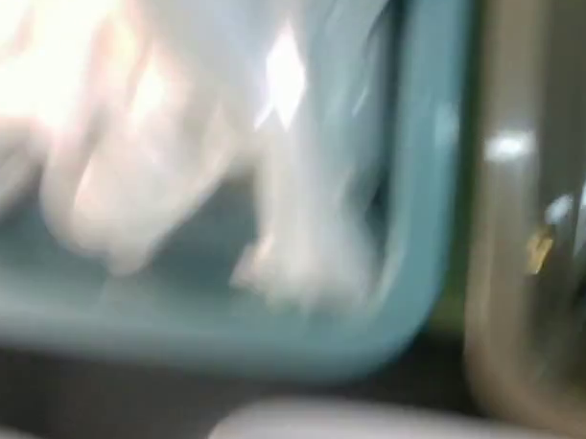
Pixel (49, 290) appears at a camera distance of 27.7 cm.
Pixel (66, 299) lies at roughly 27.3 cm from the camera.
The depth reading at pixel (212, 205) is 32.3 cm.
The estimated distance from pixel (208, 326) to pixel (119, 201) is 5.5 cm.
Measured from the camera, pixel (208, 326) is 25.9 cm away.
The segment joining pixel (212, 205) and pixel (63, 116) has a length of 6.5 cm.
